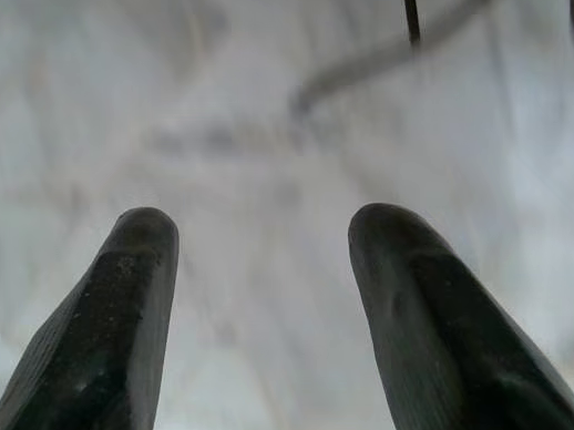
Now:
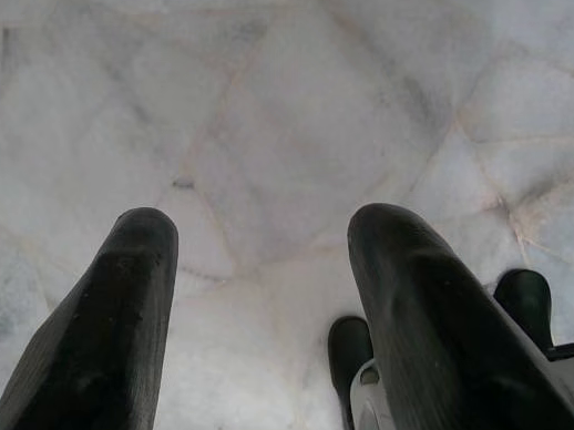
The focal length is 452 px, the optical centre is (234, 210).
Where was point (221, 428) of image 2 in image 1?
out of view
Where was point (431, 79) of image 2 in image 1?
hidden
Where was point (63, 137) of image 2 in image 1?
hidden
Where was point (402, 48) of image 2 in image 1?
hidden
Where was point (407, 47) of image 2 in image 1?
hidden
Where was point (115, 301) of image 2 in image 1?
on the gripper
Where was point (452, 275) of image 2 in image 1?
on the gripper
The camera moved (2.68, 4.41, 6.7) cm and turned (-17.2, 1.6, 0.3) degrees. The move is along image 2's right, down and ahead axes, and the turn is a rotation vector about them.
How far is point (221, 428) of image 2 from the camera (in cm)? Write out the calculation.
In image 1: out of view, so can't triangulate
Estimated depth: about 64.8 cm
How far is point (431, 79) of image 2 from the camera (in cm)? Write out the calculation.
In image 1: hidden, so can't triangulate
Estimated depth: about 66.4 cm
